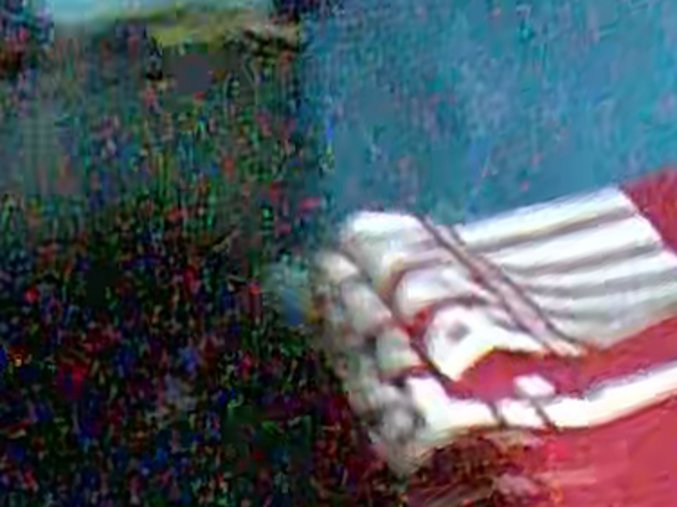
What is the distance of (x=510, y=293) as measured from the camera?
2.836ft

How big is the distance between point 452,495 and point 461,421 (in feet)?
0.196

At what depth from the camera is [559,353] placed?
0.800 metres

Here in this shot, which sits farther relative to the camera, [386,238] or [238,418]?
[386,238]

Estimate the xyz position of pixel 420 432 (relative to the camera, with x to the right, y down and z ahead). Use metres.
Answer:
(0.049, 0.106, 0.810)

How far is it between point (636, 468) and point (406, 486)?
14.0 cm

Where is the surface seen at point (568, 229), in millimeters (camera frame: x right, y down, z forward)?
(157, -16, 949)

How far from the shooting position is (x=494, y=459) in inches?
32.32

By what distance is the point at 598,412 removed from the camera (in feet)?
2.682

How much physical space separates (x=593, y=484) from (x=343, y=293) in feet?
0.672

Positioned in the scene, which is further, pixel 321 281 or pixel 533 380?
pixel 321 281

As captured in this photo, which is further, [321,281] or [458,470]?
[321,281]

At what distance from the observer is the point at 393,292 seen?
85.1cm

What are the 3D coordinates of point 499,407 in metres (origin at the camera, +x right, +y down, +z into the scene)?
(0.094, 0.090, 0.801)

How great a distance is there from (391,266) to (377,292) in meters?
0.032

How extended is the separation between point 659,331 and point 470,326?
0.387 feet

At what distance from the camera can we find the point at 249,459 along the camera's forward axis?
0.831 m

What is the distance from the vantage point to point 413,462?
0.821 m

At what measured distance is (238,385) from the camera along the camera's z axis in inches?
31.64

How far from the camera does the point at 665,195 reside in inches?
38.40

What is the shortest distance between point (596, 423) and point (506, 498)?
0.073m
